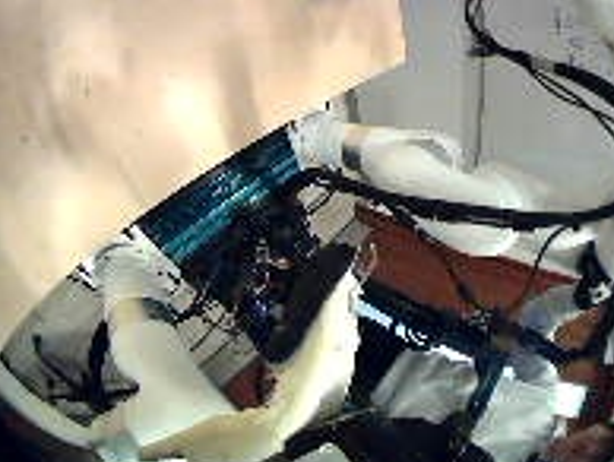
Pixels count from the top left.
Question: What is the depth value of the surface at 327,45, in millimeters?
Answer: It's 376 mm away.

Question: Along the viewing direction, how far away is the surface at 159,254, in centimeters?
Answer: It's 39.6 cm away.

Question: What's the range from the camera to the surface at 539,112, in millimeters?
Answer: 625 mm, roughly.

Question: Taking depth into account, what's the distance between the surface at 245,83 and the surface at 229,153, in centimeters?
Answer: They're about 11.4 cm apart.

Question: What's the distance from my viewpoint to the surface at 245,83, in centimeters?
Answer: About 32.4 cm.

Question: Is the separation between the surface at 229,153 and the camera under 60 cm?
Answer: yes

